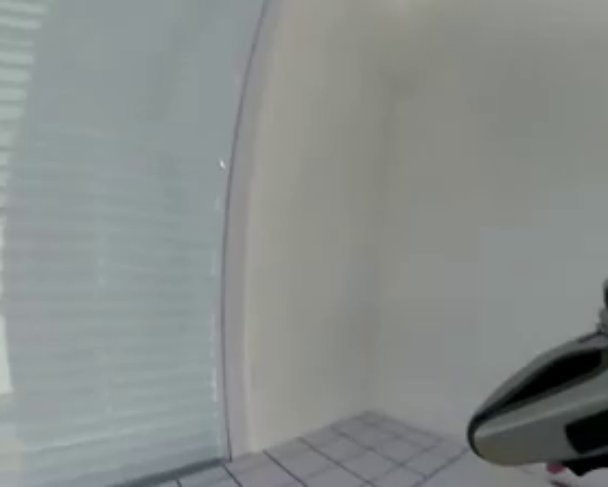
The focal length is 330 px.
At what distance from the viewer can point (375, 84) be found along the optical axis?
66.9 centimetres

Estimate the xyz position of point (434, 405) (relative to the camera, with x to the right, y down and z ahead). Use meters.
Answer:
(0.215, 0.271, 0.486)

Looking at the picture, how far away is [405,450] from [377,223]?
421 mm

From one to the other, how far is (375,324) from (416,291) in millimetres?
111

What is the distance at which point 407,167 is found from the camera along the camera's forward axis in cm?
63.1

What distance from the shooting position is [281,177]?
54.0cm

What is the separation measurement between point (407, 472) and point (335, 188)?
1.560ft

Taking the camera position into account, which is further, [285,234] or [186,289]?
[285,234]

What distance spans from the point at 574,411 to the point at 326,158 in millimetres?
548

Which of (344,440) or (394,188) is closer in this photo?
(344,440)

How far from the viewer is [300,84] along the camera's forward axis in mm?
572

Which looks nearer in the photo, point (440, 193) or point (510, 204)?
point (510, 204)

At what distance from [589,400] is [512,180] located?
469mm

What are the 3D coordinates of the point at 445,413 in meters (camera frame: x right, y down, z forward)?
(0.228, 0.280, 0.466)

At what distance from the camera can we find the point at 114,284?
15.68 inches

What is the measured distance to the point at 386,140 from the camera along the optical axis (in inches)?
26.59

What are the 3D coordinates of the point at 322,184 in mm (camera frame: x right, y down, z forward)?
(29, -98, 583)

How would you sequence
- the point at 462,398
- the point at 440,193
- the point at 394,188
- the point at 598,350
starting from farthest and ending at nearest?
the point at 394,188
the point at 440,193
the point at 462,398
the point at 598,350

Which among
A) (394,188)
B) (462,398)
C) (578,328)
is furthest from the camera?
(394,188)

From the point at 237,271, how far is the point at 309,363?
18.9 cm

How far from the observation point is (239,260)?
49.0 cm

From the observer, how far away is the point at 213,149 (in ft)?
1.590

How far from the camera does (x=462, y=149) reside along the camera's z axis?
551mm
